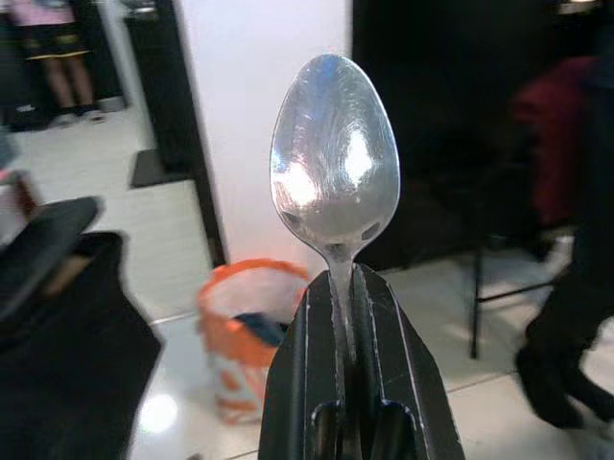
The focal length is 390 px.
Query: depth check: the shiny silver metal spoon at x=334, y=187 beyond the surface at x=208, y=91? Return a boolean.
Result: false
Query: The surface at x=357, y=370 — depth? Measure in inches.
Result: approximately 3.0 inches
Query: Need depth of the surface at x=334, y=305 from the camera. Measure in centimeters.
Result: approximately 8.8 centimeters
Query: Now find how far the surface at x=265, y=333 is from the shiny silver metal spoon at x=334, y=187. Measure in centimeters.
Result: approximately 74.8 centimeters
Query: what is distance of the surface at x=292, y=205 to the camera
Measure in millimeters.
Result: approximately 123 millimeters
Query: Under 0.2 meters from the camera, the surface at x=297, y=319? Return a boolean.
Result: true
